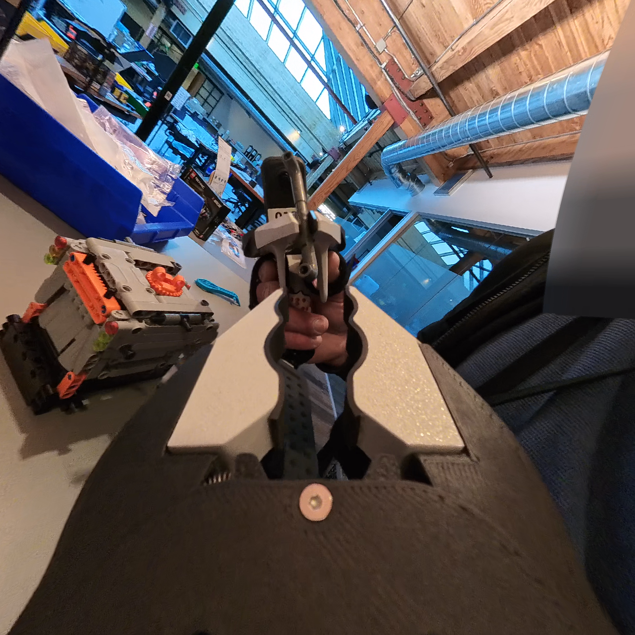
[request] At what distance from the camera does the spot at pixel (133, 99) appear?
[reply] Roughly 2737 mm.
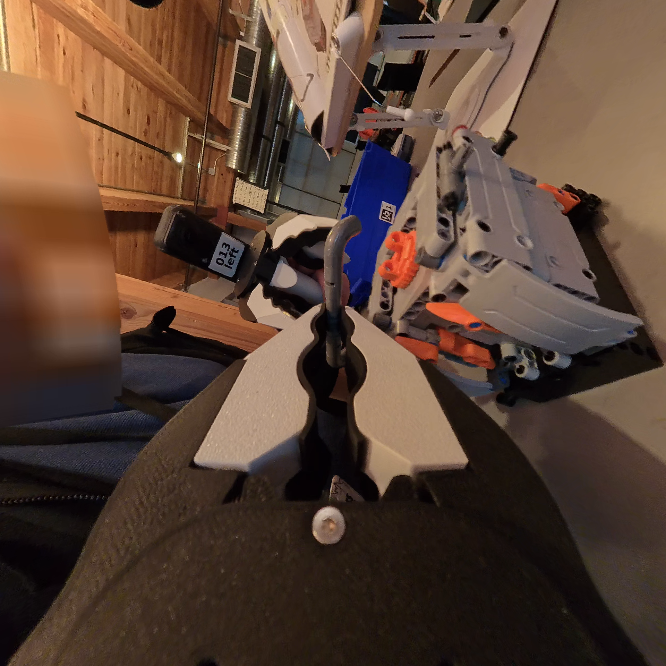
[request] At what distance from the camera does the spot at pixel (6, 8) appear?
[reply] Roughly 1813 mm.
